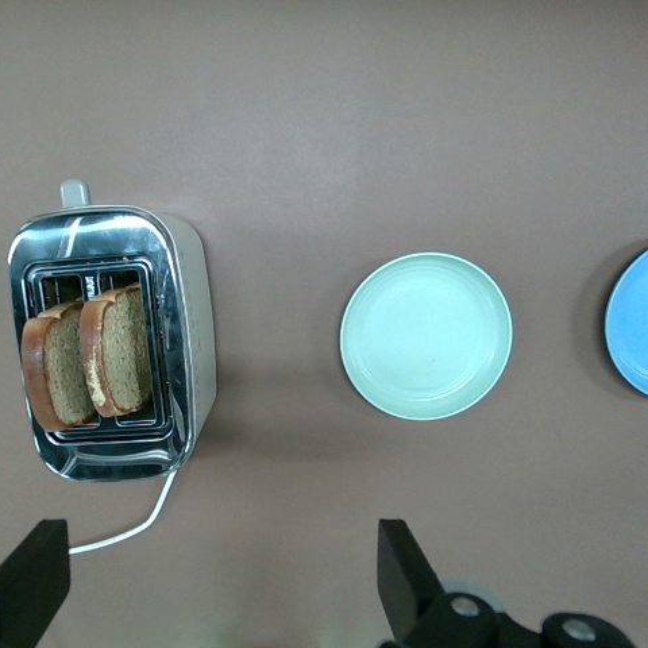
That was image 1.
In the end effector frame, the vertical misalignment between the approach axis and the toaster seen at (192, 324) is 1.5 inches up.
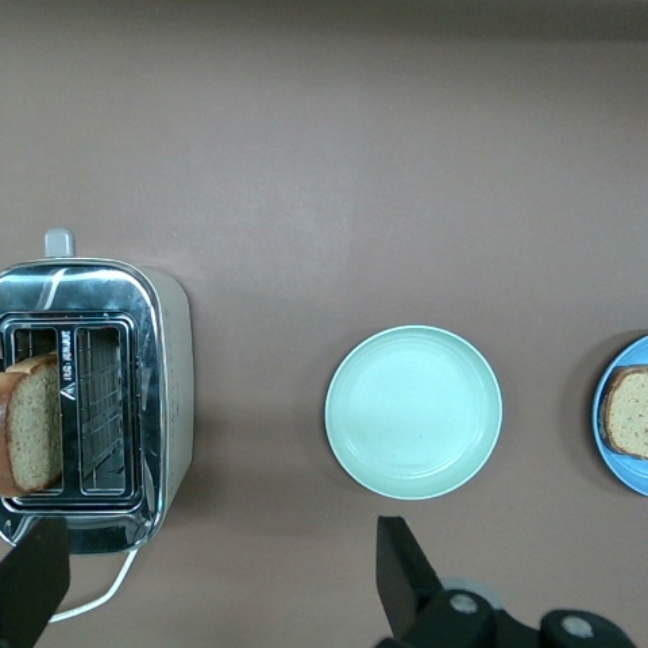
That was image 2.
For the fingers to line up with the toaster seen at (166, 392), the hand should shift 2.6 inches left.
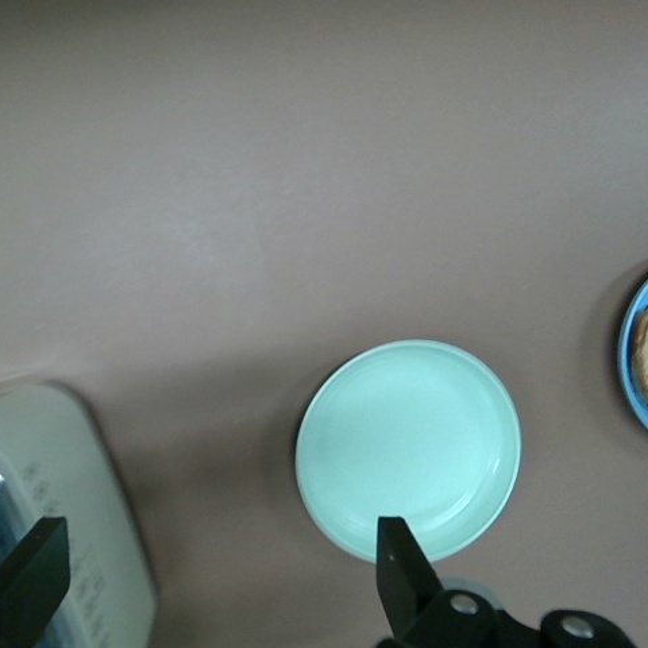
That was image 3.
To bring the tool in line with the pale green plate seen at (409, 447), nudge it right.
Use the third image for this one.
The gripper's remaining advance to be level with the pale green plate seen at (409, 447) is 11.8 inches.
